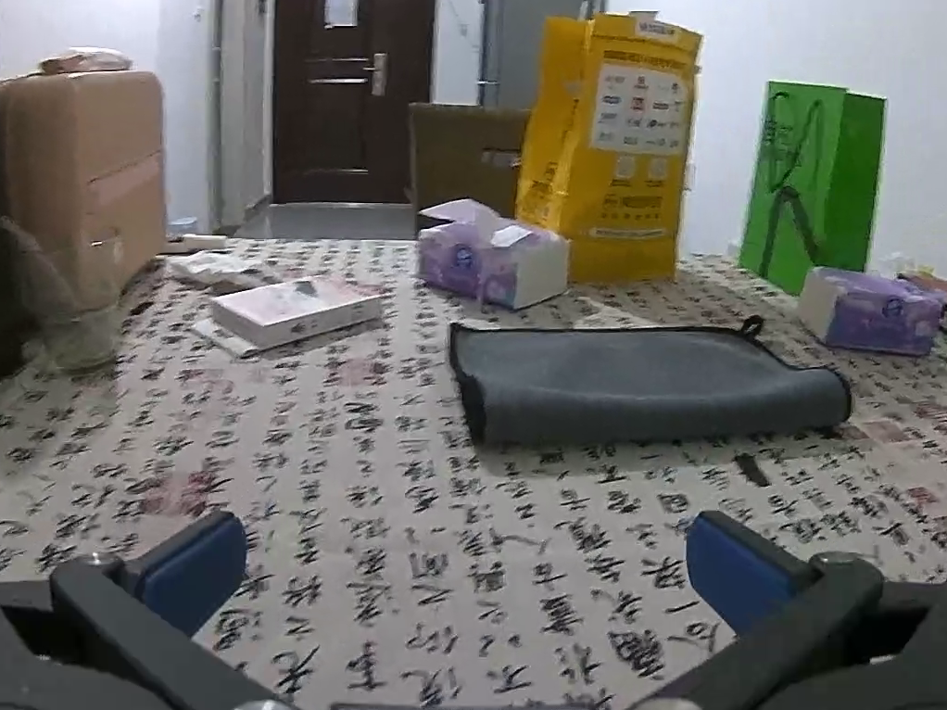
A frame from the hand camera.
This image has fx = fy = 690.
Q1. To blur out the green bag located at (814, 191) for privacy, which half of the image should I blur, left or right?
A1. Right.

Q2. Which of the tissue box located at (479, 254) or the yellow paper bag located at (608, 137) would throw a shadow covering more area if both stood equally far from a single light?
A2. The yellow paper bag.

